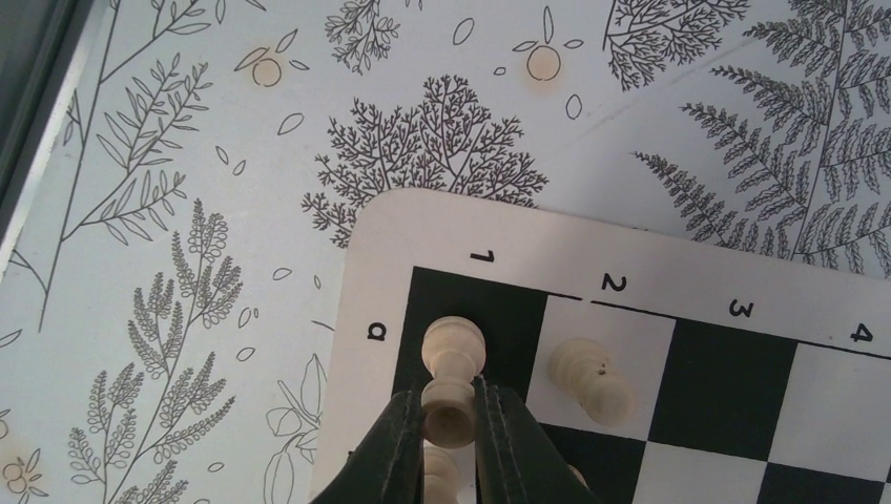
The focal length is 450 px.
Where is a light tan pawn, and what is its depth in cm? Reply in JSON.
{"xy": [583, 373], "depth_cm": 11.0}
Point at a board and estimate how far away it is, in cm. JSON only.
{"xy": [744, 336], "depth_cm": 12.7}
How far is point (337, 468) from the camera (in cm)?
12.6
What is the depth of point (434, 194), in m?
0.120
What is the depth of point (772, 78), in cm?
12.1
